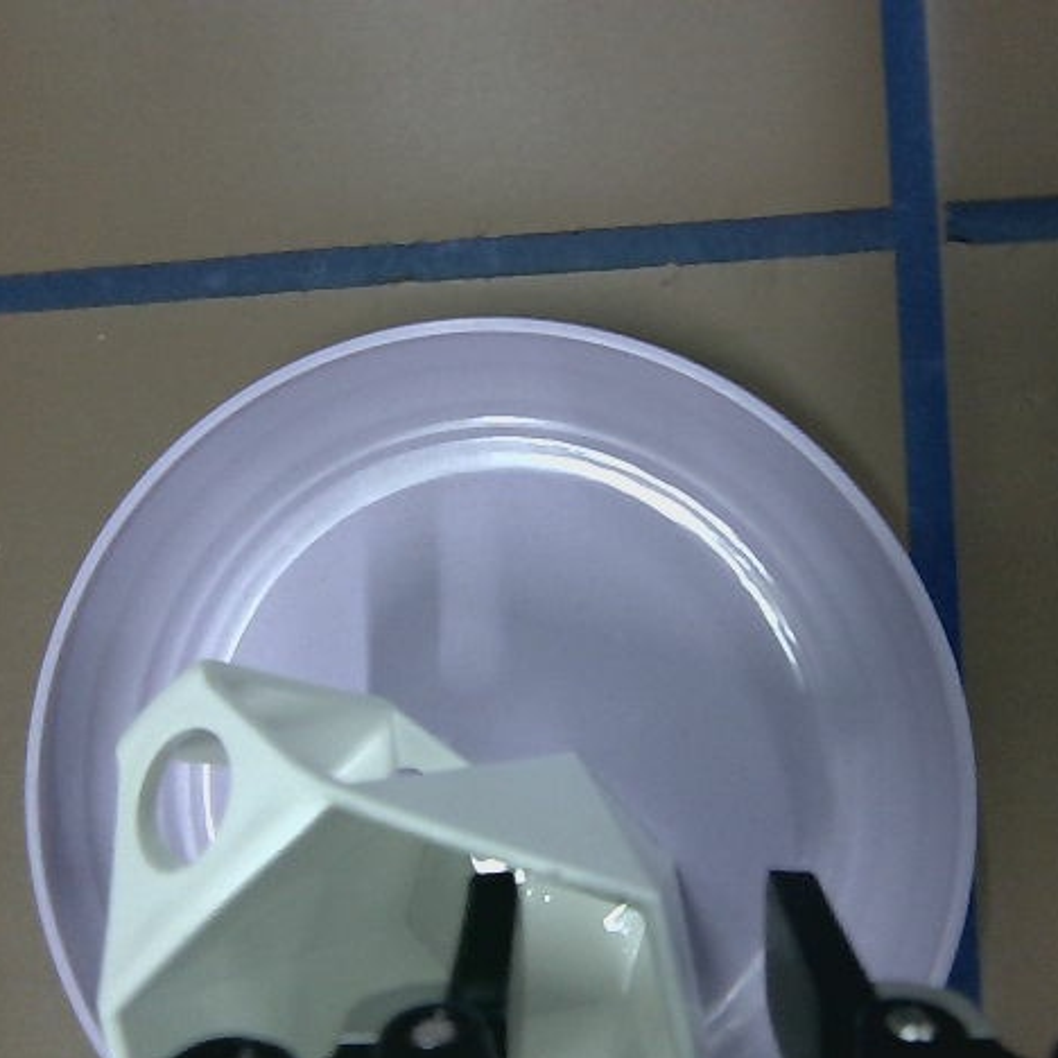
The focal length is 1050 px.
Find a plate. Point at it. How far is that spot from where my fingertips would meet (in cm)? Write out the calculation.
Where the fingertips would meet: pixel (654, 922), depth ≈ 16.0 cm
Plate: pixel (539, 532), depth ≈ 23.6 cm
Ahead = object depth − fingertip depth = 23.6 − 16.0 = 7.6 cm
Right of the fingertips ≈ -2.0 cm
Down from the fingertips ≈ -6.0 cm
Total distance = √(ahead² + right² + down²) = √(7.6² + (-2.0)² + (-6.0)²) = 9.9 cm
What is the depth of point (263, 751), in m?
0.141
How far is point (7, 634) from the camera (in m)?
0.256
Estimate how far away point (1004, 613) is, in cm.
22.9
